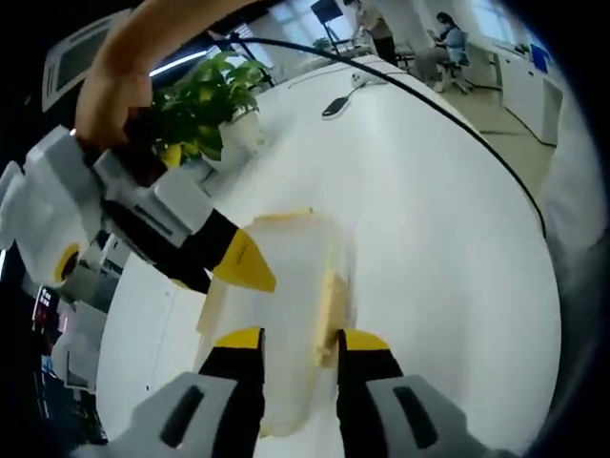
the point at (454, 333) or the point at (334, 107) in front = point at (454, 333)
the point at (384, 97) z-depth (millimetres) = 407
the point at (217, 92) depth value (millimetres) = 324
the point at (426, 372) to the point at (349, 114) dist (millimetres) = 513
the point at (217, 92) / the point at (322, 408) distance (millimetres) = 543
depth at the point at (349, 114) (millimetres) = 419
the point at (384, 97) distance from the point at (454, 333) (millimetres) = 540
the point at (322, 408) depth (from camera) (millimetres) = 130
